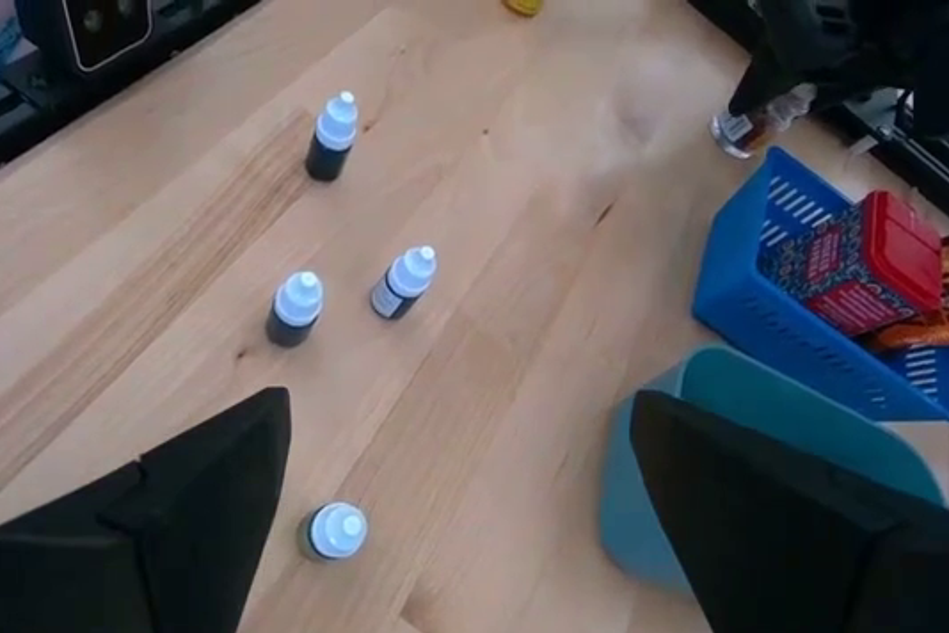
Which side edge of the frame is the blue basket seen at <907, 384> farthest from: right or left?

left

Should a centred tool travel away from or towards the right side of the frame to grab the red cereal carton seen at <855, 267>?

towards

